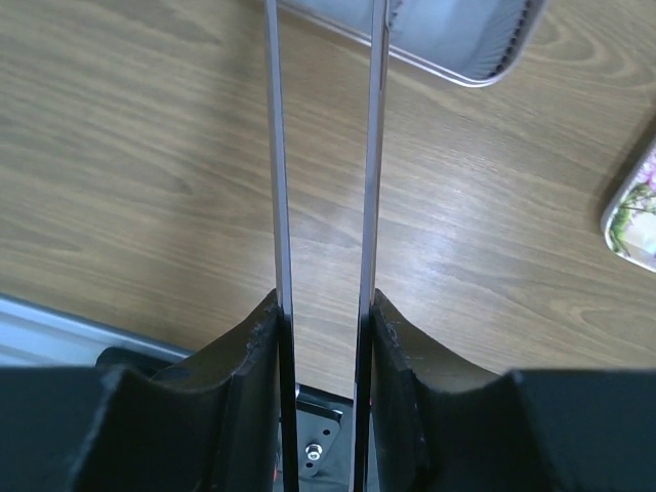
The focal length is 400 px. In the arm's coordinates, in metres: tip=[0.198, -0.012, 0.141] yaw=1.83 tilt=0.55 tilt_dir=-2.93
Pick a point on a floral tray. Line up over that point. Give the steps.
Floral tray: at (629, 217)
Going straight down, the gripper lands at: (322, 210)
Gap right in the picture ≈ 0.218 m
Gap up in the picture ≈ -0.007 m
Picture right, in the arm's axes = (cos(yaw), sin(yaw)) = (cos(1.83), sin(1.83)) = (-0.256, 0.967)
Picture up, in the arm's axes = (-sin(yaw), cos(yaw)) = (-0.967, -0.256)
Move = gap right × picture right + gap up × picture up = 0.218 × (-0.256, 0.967) + (-0.007) × (-0.967, -0.256) = (-0.049, 0.213) m
Goal = tip + move = (0.198, -0.012) + (-0.049, 0.213) = (0.149, 0.201) m
Distance to move = √((-0.049)² + 0.213²) = 0.219 m
Lined up before the move (within 0.02 m)? 0.219 ≥ 0.02, so no
